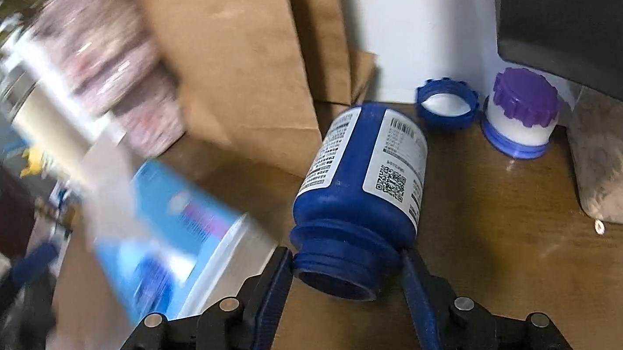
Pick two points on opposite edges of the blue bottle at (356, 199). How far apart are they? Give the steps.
Real span ≈ 6.0 cm
Opposite edges: (305, 178), (417, 226)
Span in the image = √((417 − 305)² + (226 − 178)²) = 122 px
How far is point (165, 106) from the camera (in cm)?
24.8
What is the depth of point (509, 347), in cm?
6.2
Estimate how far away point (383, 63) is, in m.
0.21
